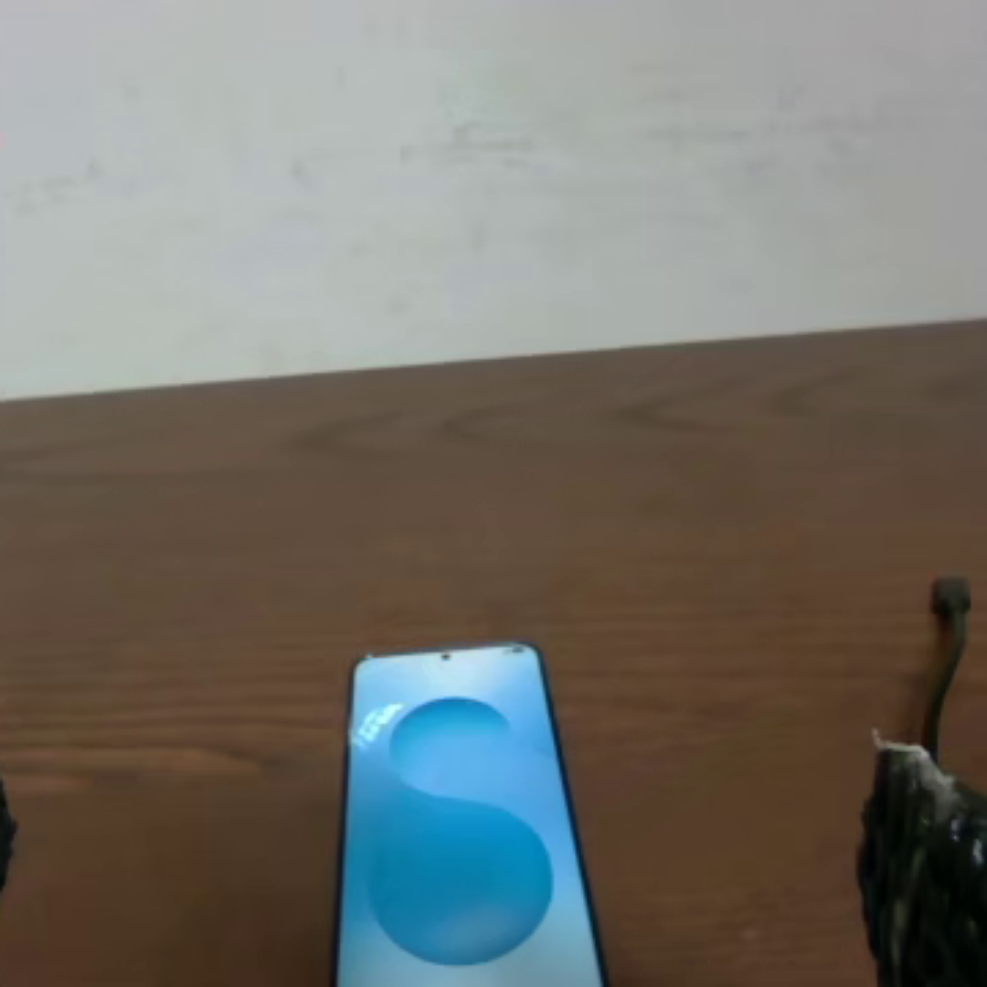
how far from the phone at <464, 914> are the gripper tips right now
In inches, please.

7.2 in.

